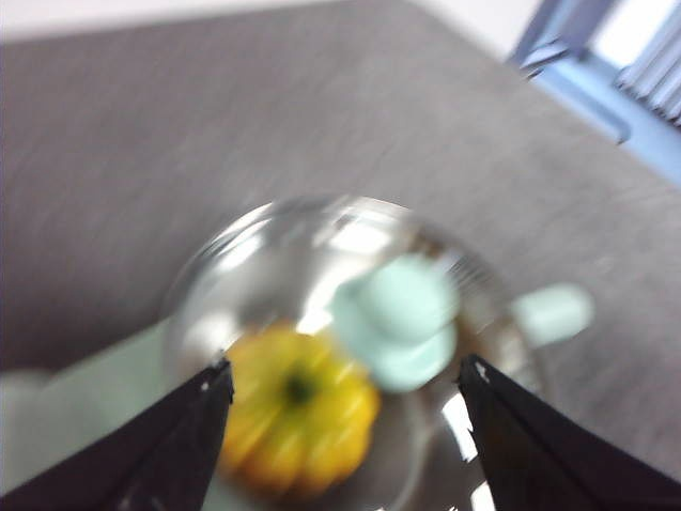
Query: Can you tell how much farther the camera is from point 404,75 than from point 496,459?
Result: By about 56.5 cm.
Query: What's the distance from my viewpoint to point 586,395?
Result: 40.9 cm, roughly.
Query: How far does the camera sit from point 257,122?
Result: Somewhere near 50.4 cm.
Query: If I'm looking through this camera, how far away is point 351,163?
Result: Maybe 50.9 cm.
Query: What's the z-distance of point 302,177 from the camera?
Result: It's 47.1 cm away.
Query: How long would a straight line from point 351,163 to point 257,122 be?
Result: roughly 10.5 cm
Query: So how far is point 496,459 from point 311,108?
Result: The distance is about 49.9 cm.
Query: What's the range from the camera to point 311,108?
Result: Estimated at 54.8 cm.
